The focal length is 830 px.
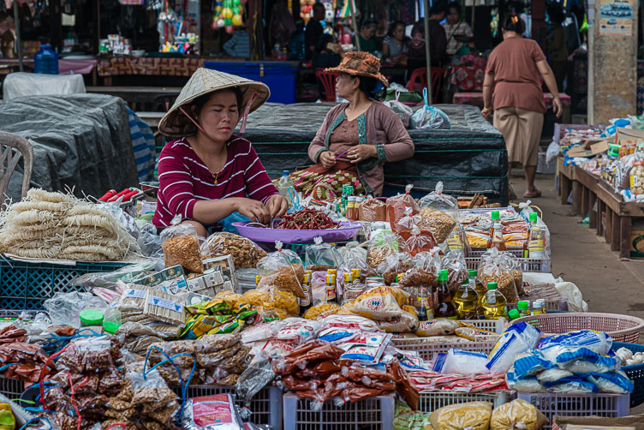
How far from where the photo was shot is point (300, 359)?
101 inches

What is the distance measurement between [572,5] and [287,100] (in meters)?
6.65

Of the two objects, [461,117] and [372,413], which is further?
[461,117]

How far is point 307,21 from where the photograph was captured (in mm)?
16062

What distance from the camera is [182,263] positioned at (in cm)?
348

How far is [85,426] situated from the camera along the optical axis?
7.70 ft

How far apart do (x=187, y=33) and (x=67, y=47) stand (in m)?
2.42

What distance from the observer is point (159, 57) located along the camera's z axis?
1459 centimetres

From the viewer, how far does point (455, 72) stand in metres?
13.6

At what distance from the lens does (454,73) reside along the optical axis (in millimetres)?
13625

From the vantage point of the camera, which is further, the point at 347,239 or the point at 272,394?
the point at 347,239

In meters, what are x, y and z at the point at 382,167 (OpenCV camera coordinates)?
(0.45, -0.35, 6.14)

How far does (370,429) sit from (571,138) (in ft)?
24.1

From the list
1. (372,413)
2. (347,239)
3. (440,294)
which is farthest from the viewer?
(347,239)

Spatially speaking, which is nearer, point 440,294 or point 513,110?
point 440,294

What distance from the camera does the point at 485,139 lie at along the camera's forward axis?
648 centimetres

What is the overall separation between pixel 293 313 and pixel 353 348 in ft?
2.10

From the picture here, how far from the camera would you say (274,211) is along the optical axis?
4227 millimetres

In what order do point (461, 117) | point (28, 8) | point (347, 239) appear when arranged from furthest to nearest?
point (28, 8), point (461, 117), point (347, 239)

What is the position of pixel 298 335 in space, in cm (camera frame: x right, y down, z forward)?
(-8, 40, 278)

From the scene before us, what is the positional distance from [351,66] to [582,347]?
148 inches

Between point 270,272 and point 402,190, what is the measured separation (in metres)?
3.15

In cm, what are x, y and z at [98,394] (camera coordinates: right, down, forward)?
(-64, 52, 239)
